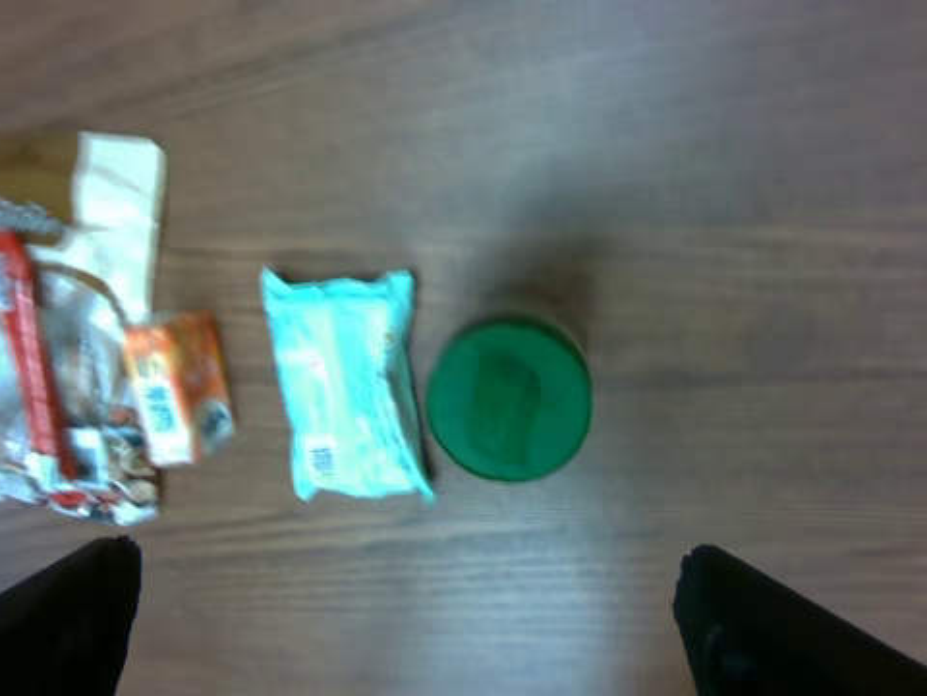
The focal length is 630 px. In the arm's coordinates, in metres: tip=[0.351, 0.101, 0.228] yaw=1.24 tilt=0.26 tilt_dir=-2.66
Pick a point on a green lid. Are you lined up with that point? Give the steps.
Green lid: at (508, 393)
Spot straight below the gripper: (487, 340)
Error right in the image ≈ 0.009 m
Error up in the image ≈ -0.020 m
Image right, in the arm's axes = (cos(yaw), sin(yaw)) = (cos(1.24), sin(1.24)) = (0.325, 0.946)
Image up, in the arm's axes = (-sin(yaw), cos(yaw)) = (-0.946, 0.325)
Move = error right * image right + error up * image up = 0.009 * (0.325, 0.946) + (-0.020) * (-0.946, 0.325) = (0.022, 0.002) m
New position = tip + move = (0.351, 0.101) + (0.022, 0.002) = (0.373, 0.103) m
Distance to move = sqrt(0.022^2 + 0.002^2) = 0.022 m
Lined up (within 0.02 m)? 0.022 >= 0.02, so no
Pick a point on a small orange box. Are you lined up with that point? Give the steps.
Small orange box: at (174, 364)
Spot straight below the gripper: (487, 340)
Error right in the image ≈ -0.158 m
Error up in the image ≈ -0.031 m
Image right, in the arm's axes = (cos(yaw), sin(yaw)) = (cos(1.24), sin(1.24)) = (0.325, 0.946)
Image up, in the arm's axes = (-sin(yaw), cos(yaw)) = (-0.946, 0.325)
Move = error right * image right + error up * image up = -0.158 * (0.325, 0.946) + (-0.031) * (-0.946, 0.325) = (-0.022, -0.160) m
New position = tip + move = (0.351, 0.101) + (-0.022, -0.160) = (0.329, -0.059) m
Distance to move = sqrt((-0.022)^2 + (-0.160)^2) = 0.162 m
Lined up (within 0.02 m)? 0.162 >= 0.02, so no
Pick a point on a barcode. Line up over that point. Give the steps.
Barcode: at (157, 399)
Spot straight below the gripper: (487, 340)
Error right in the image ≈ -0.166 m
Error up in the image ≈ -0.049 m
Image right, in the arm's axes = (cos(yaw), sin(yaw)) = (cos(1.24), sin(1.24)) = (0.325, 0.946)
Image up, in the arm's axes = (-sin(yaw), cos(yaw)) = (-0.946, 0.325)
Move = error right * image right + error up * image up = -0.166 * (0.325, 0.946) + (-0.049) * (-0.946, 0.325) = (-0.008, -0.173) m
New position = tip + move = (0.351, 0.101) + (-0.008, -0.173) = (0.343, -0.072) m
Distance to move = sqrt((-0.008)^2 + (-0.173)^2) = 0.173 m
Lined up to begin with (within 0.02 m)? 0.173 >= 0.02, so no
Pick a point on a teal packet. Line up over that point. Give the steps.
Teal packet: at (337, 319)
Spot straight below the gripper: (487, 340)
Error right in the image ≈ -0.079 m
Error up in the image ≈ -0.008 m (as if seen from straight overhead; perspective puts the point's pixel above the landing spot)
Image right, in the arm's axes = (cos(yaw), sin(yaw)) = (cos(1.24), sin(1.24)) = (0.325, 0.946)
Image up, in the arm's axes = (-sin(yaw), cos(yaw)) = (-0.946, 0.325)
Move = error right * image right + error up * image up = -0.079 * (0.325, 0.946) + (-0.008) * (-0.946, 0.325) = (-0.018, -0.077) m
New position = tip + move = (0.351, 0.101) + (-0.018, -0.077) = (0.333, 0.024) m
Distance to move = sqrt((-0.018)^2 + (-0.077)^2) = 0.079 m
Lined up to begin with (within 0.02 m)? 0.079 >= 0.02, so no
